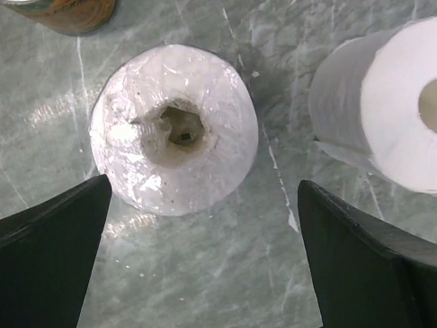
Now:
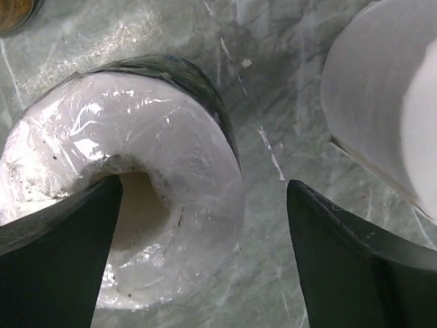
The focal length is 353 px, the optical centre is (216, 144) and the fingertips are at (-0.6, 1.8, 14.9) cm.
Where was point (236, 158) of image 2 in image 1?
[255, 111]
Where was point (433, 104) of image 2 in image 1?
[381, 87]
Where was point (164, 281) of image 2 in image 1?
[198, 191]
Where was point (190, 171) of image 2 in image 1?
[226, 111]
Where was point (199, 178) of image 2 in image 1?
[232, 116]
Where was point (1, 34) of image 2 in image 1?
[82, 32]
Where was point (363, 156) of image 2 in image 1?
[337, 140]
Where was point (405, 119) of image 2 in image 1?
[364, 96]
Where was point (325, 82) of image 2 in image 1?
[312, 92]
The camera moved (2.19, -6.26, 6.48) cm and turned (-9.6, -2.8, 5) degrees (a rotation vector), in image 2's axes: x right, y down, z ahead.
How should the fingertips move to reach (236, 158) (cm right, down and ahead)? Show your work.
In image 1: (255, 111)
Lens distortion: small
Without the rotation = (255, 111) rotated by (9.6, 2.8, -5) degrees = (268, 45)
Parallax in y = 45 - 158 = -113 px
Pixels from centre = 45 - 144 = -99 px
Depth = (focal length * move down - pixels from centre * move ahead) / parallax = (353 * (-6.26) - (-99) * 6.48) / (-113) = (-2209.78 - (-641.52)) / (-113) = -1568.26 / (-113) = 13.9 cm
Right of the camera = (x - centre x) * depth / focal length = (236 - 216) * 13.9 / 353 = 0.8 cm
Down from the camera = (y - centre y) * depth / focal length = (158 - 144) * 13.9 / 353 = 0.6 cm
From the fingertips = (right, down, depth) - fingertips = (0.8, 0.6, 13.9) - (-0.6, 1.8, 14.9) = (1.4, -1.2, -1.0) cm
Between the fingers? maybe
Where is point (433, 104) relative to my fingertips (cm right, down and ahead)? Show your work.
In image 1: (381, 87)
Lens distortion: small
Without the rotation = (381, 87) rotated by (9.6, 2.8, -5) degrees = (402, 5)
Parallax in y = 5 - 104 = -99 px
Pixels from centre = 5 - 144 = -139 px
Depth = (focal length * move down - pixels from centre * move ahead) / parallax = (353 * (-6.26) - (-139) * 6.48) / (-99) = (-2209.78 - (-900.72)) / (-99) = -1309.06 / (-99) = 13.2 cm
Right of the camera = (x - centre x) * depth / focal length = (433 - 216) * 13.2 / 353 = 8.1 cm
Down from the camera = (y - centre y) * depth / focal length = (104 - 144) * 13.2 / 353 = -1.5 cm
From the fingertips = (right, down, depth) - fingertips = (8.1, -1.5, 13.2) - (-0.6, 1.8, 14.9) = (8.7, -3.3, -1.7) cm
Between the fingers? no
